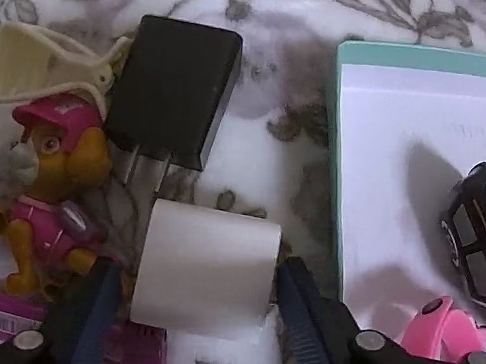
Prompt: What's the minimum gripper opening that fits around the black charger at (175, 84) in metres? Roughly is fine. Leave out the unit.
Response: 0.04

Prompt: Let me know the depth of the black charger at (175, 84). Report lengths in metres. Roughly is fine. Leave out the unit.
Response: 0.14

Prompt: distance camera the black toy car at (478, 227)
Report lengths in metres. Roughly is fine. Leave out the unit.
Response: 0.11

